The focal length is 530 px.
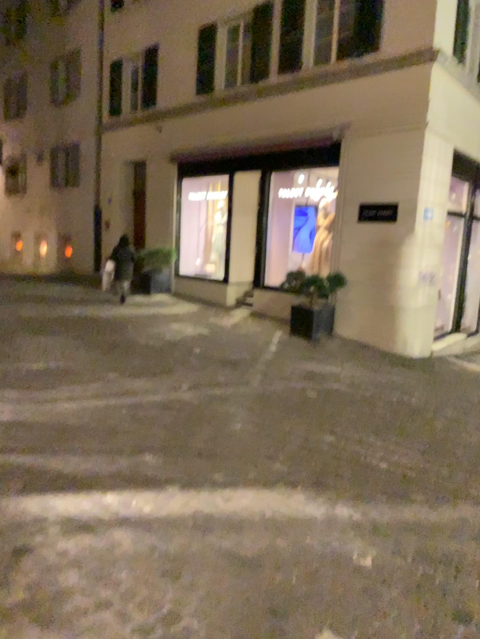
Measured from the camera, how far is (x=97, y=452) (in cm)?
352

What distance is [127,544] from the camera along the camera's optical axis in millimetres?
2424

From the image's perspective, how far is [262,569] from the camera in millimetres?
2326

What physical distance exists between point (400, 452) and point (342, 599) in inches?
92.2

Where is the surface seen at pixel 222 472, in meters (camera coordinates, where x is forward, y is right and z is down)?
(3.44, -0.11, 1.03)

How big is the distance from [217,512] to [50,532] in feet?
2.79

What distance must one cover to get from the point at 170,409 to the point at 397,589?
2.69 m

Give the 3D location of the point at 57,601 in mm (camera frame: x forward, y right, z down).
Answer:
(1969, -671, 1070)

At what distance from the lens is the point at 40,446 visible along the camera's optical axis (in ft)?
11.5

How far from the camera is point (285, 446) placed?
162 inches

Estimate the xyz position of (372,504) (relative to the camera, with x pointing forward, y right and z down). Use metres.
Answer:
(3.20, 0.80, 1.16)

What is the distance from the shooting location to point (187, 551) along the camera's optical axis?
2408 mm

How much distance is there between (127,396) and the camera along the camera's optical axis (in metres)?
4.86

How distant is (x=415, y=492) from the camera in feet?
11.5

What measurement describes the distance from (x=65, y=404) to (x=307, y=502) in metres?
2.32

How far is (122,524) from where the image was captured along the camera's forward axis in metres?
2.61
